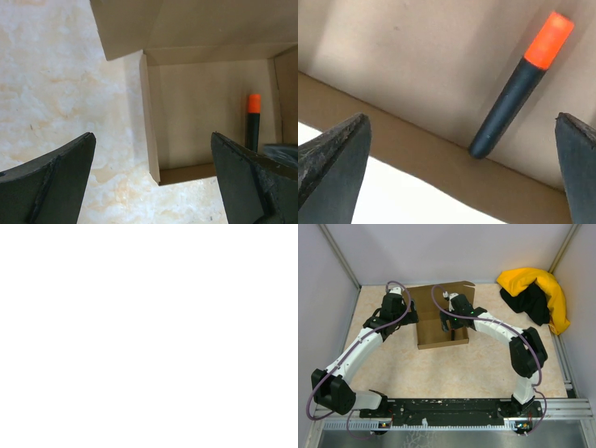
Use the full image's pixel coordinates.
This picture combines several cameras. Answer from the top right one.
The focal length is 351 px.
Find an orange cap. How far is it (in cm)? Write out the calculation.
Location: (549, 41)
Opposite edges: (534, 65), (563, 16)
Span in the image = √((563 − 534)² + (65 − 16)²) = 57 px
Actual span ≈ 3.5 cm
Distance from the camera = focal length × actual span / span in the image = 351 × 3.5 / 57 = 21.6 cm
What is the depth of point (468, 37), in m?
0.243
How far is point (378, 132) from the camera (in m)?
0.234
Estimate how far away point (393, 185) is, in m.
0.273
